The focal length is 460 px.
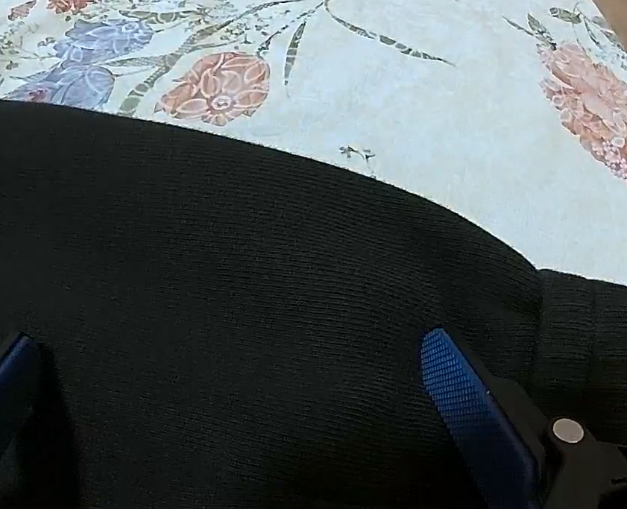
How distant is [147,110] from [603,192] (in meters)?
0.213

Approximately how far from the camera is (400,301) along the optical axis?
11.7 centimetres

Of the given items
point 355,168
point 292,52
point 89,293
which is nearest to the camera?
point 89,293

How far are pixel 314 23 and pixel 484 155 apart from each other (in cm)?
11.5

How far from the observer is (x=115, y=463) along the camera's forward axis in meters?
0.093

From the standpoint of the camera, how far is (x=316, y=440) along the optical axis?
10.0 cm

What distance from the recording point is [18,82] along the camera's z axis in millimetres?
186

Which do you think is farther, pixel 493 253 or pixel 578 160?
pixel 578 160

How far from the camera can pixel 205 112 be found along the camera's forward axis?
18.4 centimetres

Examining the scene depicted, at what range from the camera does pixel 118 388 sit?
0.330 feet

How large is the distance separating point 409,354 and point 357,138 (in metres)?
0.102

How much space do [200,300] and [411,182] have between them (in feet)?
0.326

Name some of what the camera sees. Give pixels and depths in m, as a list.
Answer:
- floral bedsheet (415, 87): 0.205 m
- black pants (109, 251): 0.116 m

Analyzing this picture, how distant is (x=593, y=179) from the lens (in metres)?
0.188

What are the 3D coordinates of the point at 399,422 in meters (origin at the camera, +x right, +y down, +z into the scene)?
(0.021, 0.040, 0.104)

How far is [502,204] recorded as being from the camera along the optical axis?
17.5 cm

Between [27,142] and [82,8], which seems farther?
[82,8]

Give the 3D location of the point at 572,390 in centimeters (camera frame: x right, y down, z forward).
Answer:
(7.4, 3.9, 11.1)
